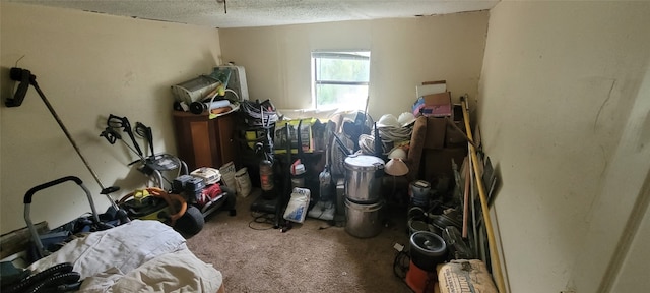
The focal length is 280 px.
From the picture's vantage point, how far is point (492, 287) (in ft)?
4.68

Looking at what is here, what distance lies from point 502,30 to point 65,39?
133 inches

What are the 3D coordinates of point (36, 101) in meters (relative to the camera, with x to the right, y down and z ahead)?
(-2.12, -0.33, 2.04)

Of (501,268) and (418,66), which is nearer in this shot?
(501,268)

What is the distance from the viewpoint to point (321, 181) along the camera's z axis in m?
2.95

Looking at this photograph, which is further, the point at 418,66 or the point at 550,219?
the point at 418,66

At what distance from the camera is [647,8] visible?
1.95ft

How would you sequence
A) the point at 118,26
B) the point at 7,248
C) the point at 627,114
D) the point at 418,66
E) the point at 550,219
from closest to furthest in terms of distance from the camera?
the point at 627,114
the point at 550,219
the point at 7,248
the point at 118,26
the point at 418,66

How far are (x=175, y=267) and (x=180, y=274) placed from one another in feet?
0.16

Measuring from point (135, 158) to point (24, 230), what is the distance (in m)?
1.00

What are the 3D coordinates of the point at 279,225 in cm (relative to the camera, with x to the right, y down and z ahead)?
(-45, 79, 278)

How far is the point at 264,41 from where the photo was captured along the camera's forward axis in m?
3.62

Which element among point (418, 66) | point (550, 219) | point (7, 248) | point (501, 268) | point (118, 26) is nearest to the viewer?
point (550, 219)

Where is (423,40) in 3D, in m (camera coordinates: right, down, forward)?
(1.07, -1.16, 3.05)

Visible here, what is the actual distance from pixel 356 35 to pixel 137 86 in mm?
2402

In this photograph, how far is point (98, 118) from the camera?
247cm

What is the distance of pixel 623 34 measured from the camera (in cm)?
68

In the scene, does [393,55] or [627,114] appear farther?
[393,55]

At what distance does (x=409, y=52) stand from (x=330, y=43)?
37.1 inches

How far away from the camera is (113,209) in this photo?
7.38 feet

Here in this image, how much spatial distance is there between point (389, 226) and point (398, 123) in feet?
3.59

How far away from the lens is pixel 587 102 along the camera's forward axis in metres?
0.81

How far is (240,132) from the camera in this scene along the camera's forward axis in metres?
3.48
